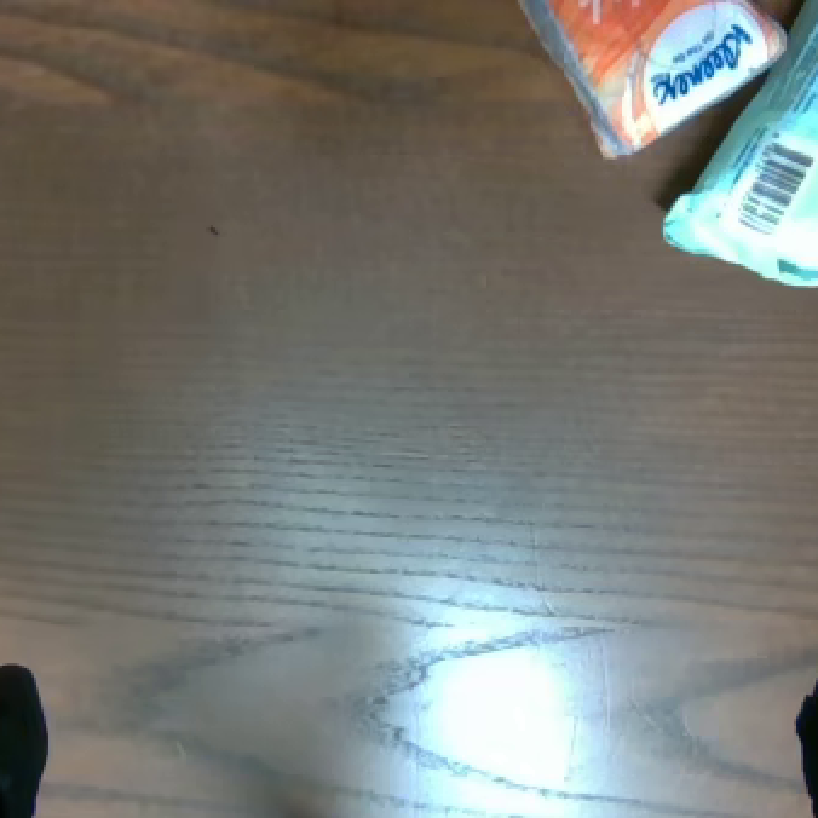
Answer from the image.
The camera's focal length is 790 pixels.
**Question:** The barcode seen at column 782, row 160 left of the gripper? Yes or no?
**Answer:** no

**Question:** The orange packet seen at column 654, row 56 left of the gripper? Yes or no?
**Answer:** no

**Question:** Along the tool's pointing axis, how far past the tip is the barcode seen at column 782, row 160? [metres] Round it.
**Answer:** 0.16 metres

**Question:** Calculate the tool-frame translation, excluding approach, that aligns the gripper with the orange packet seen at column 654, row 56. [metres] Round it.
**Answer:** 0.06 metres to the right and 0.07 metres up

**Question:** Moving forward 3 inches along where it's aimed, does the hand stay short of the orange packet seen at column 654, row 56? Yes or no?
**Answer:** yes

